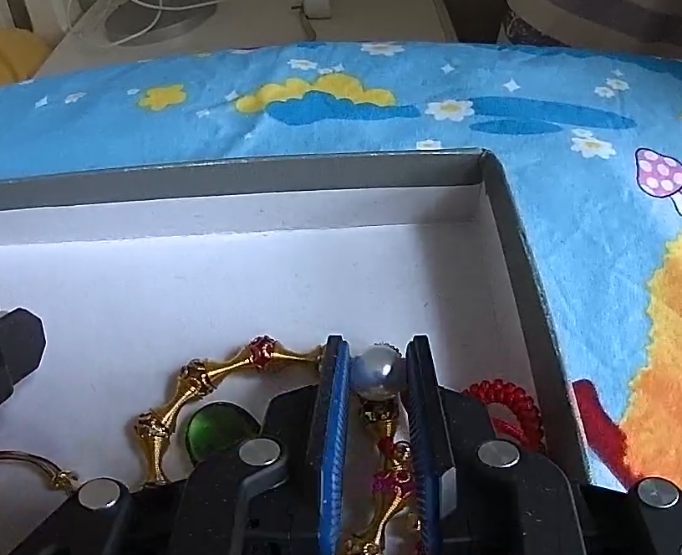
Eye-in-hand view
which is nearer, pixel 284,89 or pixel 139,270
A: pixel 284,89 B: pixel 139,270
B
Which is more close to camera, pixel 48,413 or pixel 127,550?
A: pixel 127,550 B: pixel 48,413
A
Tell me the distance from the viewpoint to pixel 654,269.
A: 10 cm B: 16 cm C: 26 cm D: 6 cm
B
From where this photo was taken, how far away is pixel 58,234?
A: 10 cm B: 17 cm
B
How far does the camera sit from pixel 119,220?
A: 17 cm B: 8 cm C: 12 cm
A
